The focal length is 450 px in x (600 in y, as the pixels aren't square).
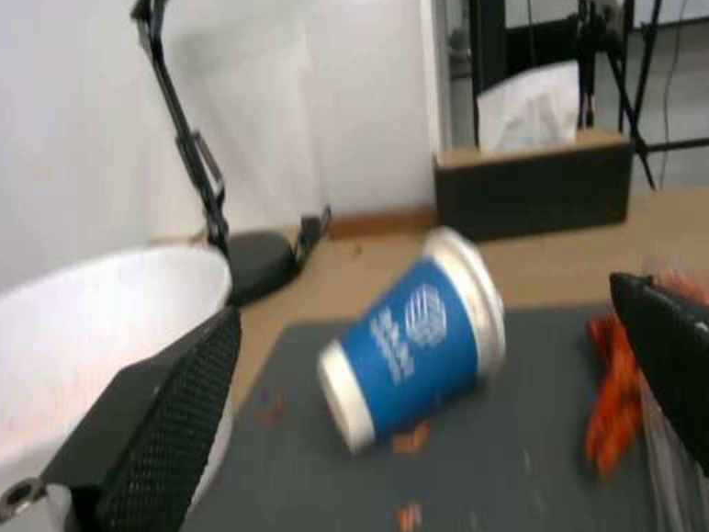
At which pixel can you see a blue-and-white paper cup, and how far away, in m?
(414,340), 0.287 m

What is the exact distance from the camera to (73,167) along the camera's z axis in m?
0.745

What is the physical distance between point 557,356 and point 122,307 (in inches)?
14.56

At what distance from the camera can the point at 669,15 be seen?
1.987 meters

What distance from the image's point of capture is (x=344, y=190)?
631 mm

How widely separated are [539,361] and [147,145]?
24.51 inches

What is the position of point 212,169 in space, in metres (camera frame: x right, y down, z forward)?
(-0.171, -0.087, 0.555)

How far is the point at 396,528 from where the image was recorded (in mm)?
254

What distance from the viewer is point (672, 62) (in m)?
2.203

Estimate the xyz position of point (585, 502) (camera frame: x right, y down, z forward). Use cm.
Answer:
(12.9, 9.9, 24.2)

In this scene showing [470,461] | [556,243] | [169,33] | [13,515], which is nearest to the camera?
[13,515]

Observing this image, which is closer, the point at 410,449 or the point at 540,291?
the point at 410,449

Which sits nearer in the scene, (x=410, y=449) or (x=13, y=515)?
(x=13, y=515)

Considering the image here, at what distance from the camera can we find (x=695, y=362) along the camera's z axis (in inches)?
3.35

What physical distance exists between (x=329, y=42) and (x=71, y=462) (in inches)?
21.30

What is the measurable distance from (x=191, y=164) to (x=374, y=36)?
9.87 inches

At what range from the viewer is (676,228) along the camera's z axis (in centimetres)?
48.6

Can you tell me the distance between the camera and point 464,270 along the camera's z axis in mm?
297
